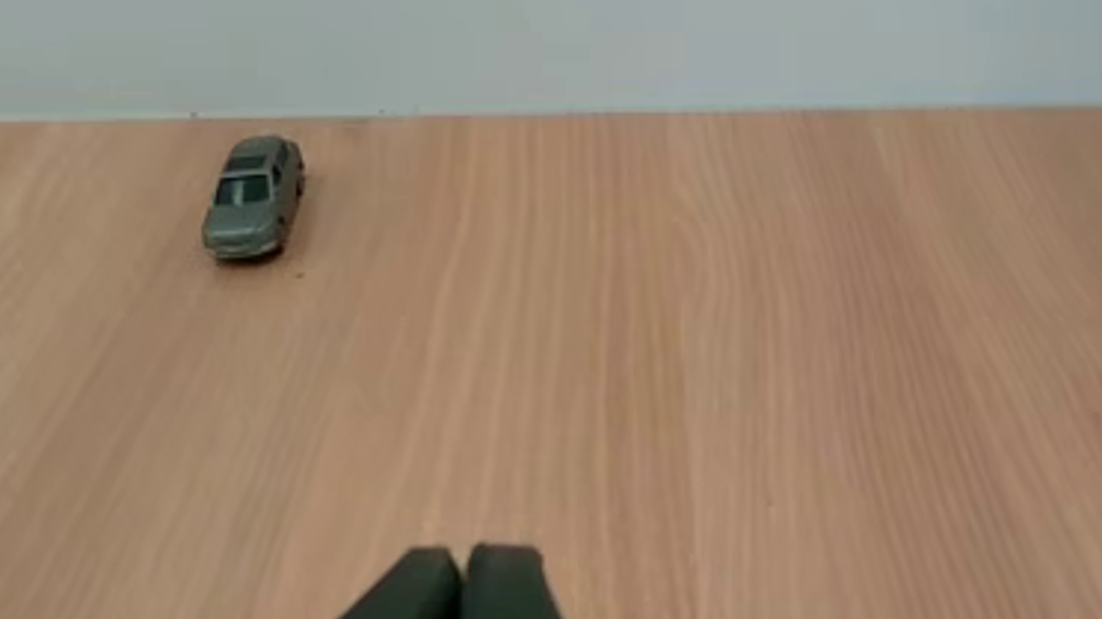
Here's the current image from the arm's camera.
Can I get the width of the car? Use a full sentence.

The estimated width of the car is 2.8cm.

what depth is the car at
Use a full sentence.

Looking through the camera, the car is about 40.7cm away.

